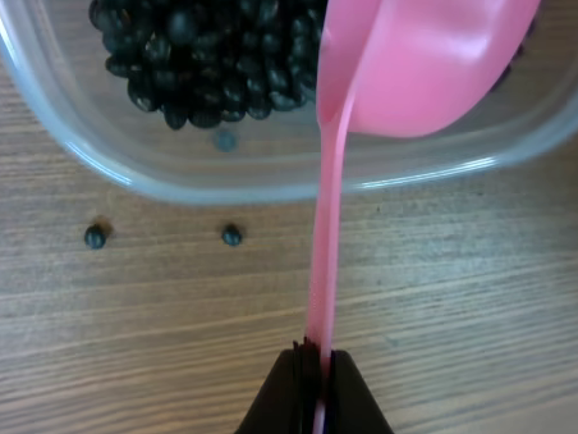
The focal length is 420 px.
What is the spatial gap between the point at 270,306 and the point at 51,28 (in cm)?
15.3

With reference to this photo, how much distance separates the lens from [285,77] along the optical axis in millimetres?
140

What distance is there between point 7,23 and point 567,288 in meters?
0.320

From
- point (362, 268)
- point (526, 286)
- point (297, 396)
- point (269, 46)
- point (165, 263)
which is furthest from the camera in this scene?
point (526, 286)

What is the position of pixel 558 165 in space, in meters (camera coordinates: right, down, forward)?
(0.146, -0.028, 0.213)

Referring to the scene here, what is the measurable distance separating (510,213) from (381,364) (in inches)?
4.74

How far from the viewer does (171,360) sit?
0.227 meters

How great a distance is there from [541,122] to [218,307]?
190 mm

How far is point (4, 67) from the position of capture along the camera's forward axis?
0.154 m

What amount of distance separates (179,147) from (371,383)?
7.49 inches

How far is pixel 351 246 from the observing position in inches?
8.42

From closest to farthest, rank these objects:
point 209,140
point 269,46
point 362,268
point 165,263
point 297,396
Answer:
point 297,396 < point 269,46 < point 209,140 < point 165,263 < point 362,268

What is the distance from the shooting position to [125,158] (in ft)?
0.574

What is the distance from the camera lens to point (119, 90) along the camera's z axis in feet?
0.535

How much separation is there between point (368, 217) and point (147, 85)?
0.402 ft

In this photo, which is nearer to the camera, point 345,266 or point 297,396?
point 297,396

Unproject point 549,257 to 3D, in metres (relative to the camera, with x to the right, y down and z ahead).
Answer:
(0.160, 0.025, 0.242)

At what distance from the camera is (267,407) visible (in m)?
0.065

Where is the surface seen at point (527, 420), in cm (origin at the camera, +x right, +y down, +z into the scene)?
(19.3, 16.5, 31.9)

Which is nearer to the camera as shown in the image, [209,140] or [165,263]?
[209,140]

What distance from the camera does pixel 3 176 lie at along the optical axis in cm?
17.0

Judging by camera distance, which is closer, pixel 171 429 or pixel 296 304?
pixel 296 304

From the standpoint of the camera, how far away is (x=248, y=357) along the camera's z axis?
23.6 centimetres
